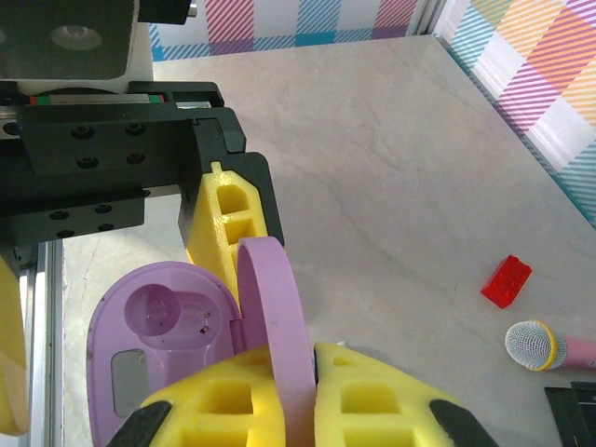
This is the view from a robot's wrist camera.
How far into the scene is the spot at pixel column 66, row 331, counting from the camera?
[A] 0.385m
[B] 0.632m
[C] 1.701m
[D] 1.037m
A
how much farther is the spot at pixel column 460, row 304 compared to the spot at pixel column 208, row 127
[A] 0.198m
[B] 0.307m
B
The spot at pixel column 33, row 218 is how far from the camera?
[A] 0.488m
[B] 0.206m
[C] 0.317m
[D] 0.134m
D
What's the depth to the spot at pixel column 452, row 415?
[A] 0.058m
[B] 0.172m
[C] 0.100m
A
